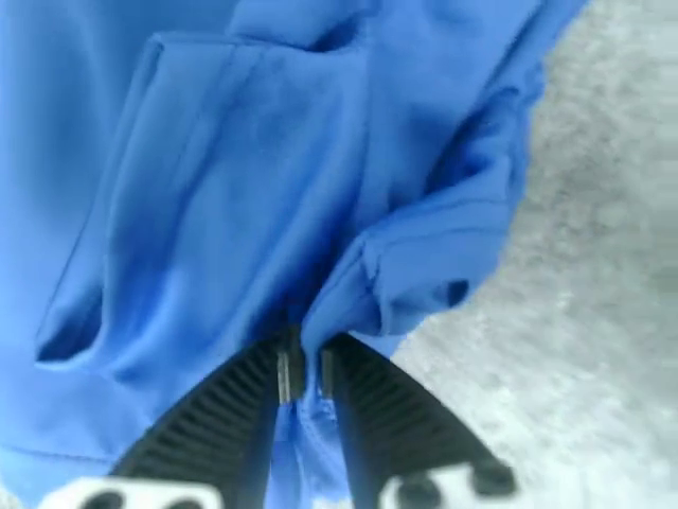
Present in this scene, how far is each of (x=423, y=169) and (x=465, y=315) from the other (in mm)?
54

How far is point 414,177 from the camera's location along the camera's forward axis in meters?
0.127

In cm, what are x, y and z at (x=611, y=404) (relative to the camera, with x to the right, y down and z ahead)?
(9.4, 5.1, 16.4)

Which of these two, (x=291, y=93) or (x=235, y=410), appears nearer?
(x=235, y=410)

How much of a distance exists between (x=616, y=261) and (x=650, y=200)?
2.0cm

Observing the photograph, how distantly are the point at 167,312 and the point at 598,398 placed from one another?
0.469 ft

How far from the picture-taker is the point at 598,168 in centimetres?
13.5

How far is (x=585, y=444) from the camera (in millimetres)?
171

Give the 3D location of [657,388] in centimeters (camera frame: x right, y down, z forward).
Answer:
(10.7, 4.5, 16.1)

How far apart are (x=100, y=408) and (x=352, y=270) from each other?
87mm

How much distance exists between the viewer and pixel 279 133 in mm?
121

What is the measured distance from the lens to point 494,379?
0.163m

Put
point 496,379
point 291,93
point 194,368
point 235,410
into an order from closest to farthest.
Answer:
point 235,410 → point 291,93 → point 194,368 → point 496,379

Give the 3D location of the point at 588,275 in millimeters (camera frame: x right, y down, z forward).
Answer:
(77, 6, 147)

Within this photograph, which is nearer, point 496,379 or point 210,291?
point 210,291

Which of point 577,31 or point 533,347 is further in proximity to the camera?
point 533,347

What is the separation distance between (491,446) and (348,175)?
0.116 metres

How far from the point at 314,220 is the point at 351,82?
0.035 meters

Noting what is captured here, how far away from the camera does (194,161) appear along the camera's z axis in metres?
0.122

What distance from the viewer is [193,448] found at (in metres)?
0.087

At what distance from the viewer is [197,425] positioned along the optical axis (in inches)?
3.62

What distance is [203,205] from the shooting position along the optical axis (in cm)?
12.6

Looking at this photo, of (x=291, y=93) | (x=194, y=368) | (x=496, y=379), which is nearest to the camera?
(x=291, y=93)
